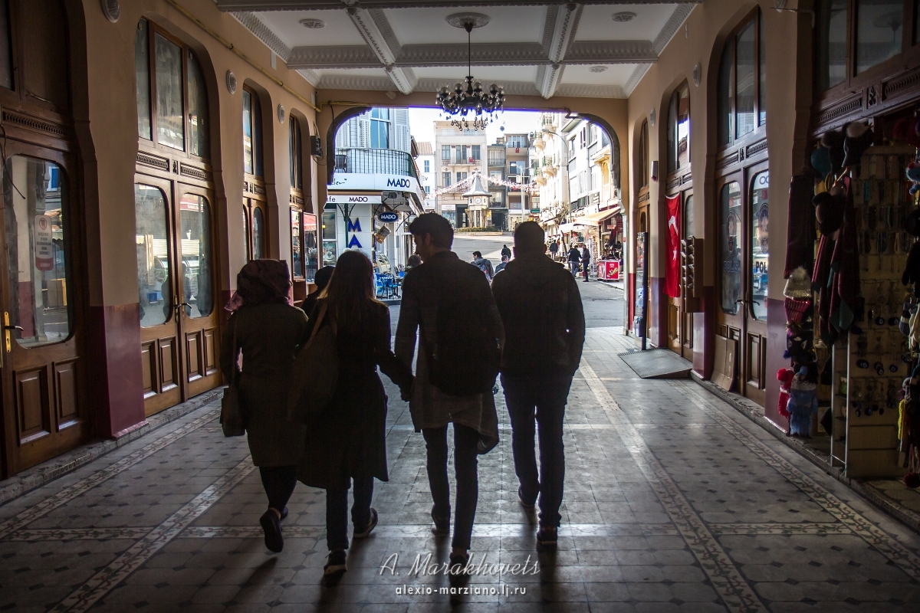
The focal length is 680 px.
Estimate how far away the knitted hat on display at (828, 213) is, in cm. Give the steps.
Edges: (828, 192), (828, 234)
Real span ≈ 27.6 cm
Span in the image = 234 - 192 = 42 px
Distance = focal length · real span / span in the image = 680 · 27.6 / 42 = 446.9 cm
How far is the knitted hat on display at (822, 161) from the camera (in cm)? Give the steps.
Edges: (818, 147), (824, 178)
Real span ≈ 21.9 cm
Span in the image = √((824 - 818)² + (178 - 147)²) = 32 px
Distance = focal length · real span / span in the image = 680 · 21.9 / 32 = 465.4 cm
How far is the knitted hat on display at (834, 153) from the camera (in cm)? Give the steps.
Edges: (833, 130), (833, 172)
Real span ≈ 28.4 cm
Span in the image = 172 - 130 = 42 px
Distance = focal length · real span / span in the image = 680 · 28.4 / 42 = 459.8 cm
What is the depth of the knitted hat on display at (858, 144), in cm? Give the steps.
Edges: (857, 121), (855, 164)
Real span ≈ 26.8 cm
Span in the image = √((857 - 855)² + (164 - 121)²) = 43 px
Distance = focal length · real span / span in the image = 680 · 26.8 / 43 = 423.8 cm
